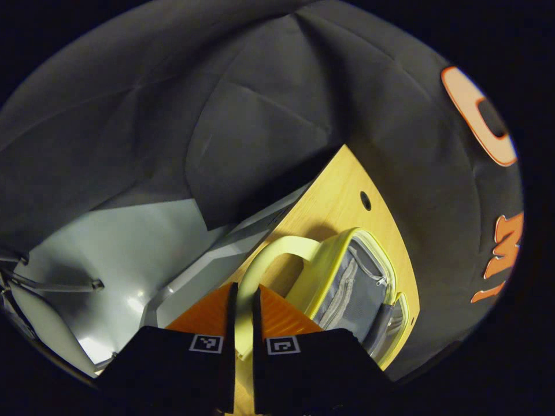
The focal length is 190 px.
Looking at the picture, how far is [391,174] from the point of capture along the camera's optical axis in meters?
0.472

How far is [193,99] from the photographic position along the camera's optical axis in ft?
1.106

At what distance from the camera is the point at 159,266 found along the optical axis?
2.293 feet

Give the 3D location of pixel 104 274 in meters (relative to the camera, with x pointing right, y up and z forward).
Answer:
(-0.777, -0.356, 0.515)

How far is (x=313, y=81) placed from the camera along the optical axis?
13.91 inches

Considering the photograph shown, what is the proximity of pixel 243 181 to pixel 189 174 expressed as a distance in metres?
0.203

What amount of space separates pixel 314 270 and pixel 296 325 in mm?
104

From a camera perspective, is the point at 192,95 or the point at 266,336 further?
the point at 192,95

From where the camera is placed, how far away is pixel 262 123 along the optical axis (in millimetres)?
461

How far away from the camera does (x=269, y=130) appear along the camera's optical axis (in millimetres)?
484

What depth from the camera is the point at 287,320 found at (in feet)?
0.297

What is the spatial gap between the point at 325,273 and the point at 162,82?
0.446m

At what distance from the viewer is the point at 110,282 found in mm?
522

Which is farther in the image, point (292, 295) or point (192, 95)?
point (192, 95)

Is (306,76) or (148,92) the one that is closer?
(148,92)

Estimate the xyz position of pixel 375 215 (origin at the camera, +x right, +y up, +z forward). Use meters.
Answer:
(0.284, -0.024, 0.480)

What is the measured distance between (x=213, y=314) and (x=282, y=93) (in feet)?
1.643

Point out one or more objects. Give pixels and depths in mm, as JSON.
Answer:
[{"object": "looped handle", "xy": [269, 253], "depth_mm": 160}]
